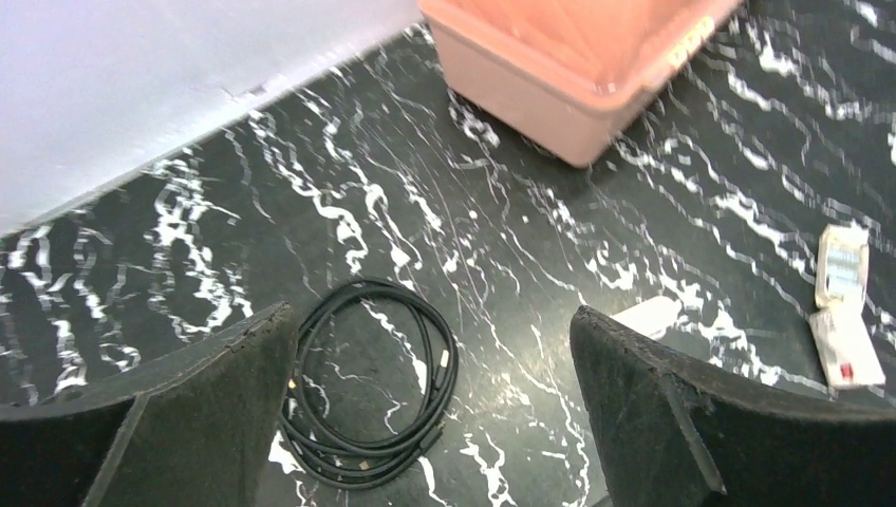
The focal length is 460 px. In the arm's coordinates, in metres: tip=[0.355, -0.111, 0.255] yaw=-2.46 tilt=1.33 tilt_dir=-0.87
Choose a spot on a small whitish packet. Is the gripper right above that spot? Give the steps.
Small whitish packet: pixel (851, 363)
Spot straight below the gripper: (461, 410)
Error right in the image ≈ 0.282 m
Error up in the image ≈ 0.024 m
Image right, in the arm's axes = (cos(yaw), sin(yaw)) = (cos(-2.46), sin(-2.46)) = (-0.777, -0.630)
Image up, in the arm's axes = (-sin(yaw), cos(yaw)) = (0.630, -0.777)
Move = error right × image right + error up × image up = 0.282 × (-0.777, -0.630) + 0.024 × (0.630, -0.777) = (-0.204, -0.196) m
New position = tip + move = (0.355, -0.111) + (-0.204, -0.196) = (0.151, -0.307) m
Length of the move = √((-0.204)² + (-0.196)²) = 0.283 m
Lined up (within 0.02 m)? 0.283 ≥ 0.02, so no
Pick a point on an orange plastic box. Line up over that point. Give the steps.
Orange plastic box: pixel (561, 63)
Spot straight below the gripper: (461, 410)
Error right in the image ≈ 0.085 m
Error up in the image ≈ 0.231 m
Image right, in the arm's axes = (cos(yaw), sin(yaw)) = (cos(-2.46), sin(-2.46)) = (-0.777, -0.630)
Image up, in the arm's axes = (-sin(yaw), cos(yaw)) = (0.630, -0.777)
Move = error right × image right + error up × image up = 0.085 × (-0.777, -0.630) + 0.231 × (0.630, -0.777) = (0.079, -0.233) m
New position = tip + move = (0.355, -0.111) + (0.079, -0.233) = (0.434, -0.344) m
Length of the move = √(0.079² + (-0.233)²) = 0.246 m
Lined up already (within 0.02 m)? 0.246 ≥ 0.02, so no
